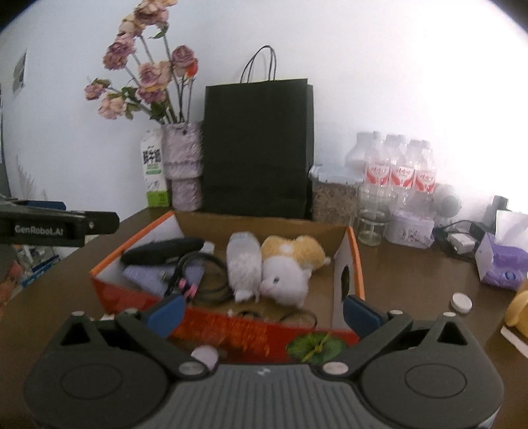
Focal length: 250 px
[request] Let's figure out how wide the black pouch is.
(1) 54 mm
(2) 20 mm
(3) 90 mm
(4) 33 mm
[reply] 4
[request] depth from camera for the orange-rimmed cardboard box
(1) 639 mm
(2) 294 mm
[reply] 2
